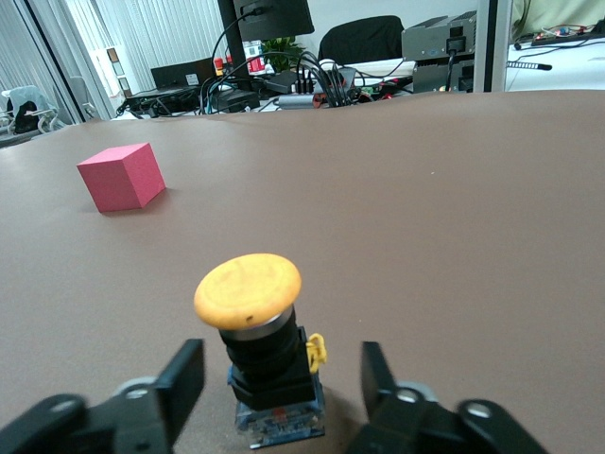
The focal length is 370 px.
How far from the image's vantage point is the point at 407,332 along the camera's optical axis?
0.631 feet

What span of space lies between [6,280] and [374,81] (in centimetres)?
81.9

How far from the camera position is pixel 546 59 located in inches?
30.99

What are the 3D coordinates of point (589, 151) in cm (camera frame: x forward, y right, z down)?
(34.0, 26.6, -7.4)

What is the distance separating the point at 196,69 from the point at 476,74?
2.826 feet

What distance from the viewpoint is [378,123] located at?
1.816 ft

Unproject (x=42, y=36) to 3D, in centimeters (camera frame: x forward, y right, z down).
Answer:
(103.3, -74.8, -55.2)

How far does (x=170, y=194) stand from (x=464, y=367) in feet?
1.235

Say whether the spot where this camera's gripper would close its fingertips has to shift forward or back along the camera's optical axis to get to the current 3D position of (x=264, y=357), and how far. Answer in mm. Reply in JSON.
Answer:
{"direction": "back", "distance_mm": 37}

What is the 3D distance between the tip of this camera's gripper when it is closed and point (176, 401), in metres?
0.053

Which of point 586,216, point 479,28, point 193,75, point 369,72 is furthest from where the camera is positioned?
point 193,75

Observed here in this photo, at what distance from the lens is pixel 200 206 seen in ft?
1.288

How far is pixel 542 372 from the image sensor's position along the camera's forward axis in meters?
0.159

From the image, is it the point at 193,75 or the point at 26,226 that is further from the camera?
the point at 193,75

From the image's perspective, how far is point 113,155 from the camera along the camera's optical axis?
1.349ft

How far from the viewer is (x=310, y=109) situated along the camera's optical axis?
0.724 m

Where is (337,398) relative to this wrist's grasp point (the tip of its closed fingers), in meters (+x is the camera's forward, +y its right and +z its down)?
(0.002, 0.025, 0.014)

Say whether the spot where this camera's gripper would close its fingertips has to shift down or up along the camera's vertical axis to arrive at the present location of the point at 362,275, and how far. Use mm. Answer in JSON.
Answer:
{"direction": "up", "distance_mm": 33}

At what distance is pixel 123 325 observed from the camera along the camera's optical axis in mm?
240

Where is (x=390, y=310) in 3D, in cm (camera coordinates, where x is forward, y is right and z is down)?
(20.8, 4.9, 4.5)

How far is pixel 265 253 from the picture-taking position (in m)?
0.288

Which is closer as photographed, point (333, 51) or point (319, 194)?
point (319, 194)

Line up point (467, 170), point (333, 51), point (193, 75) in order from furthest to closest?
point (333, 51) → point (193, 75) → point (467, 170)

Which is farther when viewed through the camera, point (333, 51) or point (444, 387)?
point (333, 51)

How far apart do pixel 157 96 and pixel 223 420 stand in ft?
3.737

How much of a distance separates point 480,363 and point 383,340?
0.152ft

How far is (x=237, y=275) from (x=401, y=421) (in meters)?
0.069
